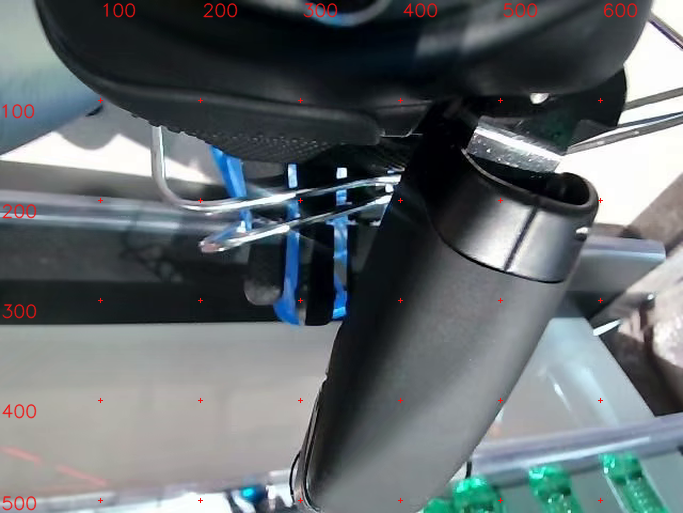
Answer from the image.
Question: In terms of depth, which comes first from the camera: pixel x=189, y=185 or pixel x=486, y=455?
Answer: pixel x=486, y=455

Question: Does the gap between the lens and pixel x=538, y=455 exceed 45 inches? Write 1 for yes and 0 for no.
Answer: 0

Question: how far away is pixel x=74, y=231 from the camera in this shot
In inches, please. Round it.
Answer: 22

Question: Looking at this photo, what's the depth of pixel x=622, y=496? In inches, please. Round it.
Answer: 23

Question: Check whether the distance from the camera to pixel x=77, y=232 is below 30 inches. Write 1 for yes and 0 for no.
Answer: 1

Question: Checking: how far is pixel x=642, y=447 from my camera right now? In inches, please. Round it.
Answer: 22

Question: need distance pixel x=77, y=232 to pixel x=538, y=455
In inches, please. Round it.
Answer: 32

